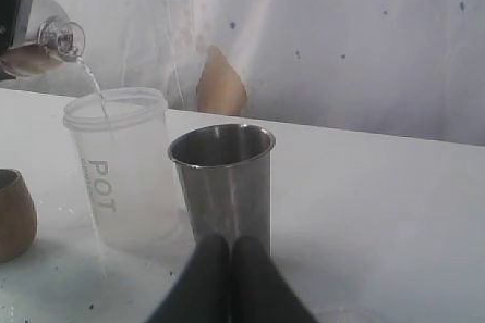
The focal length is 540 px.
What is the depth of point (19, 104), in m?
1.113
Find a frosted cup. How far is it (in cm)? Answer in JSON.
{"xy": [122, 144], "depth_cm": 49.8}
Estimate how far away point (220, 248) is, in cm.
11.2
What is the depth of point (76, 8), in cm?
105.9
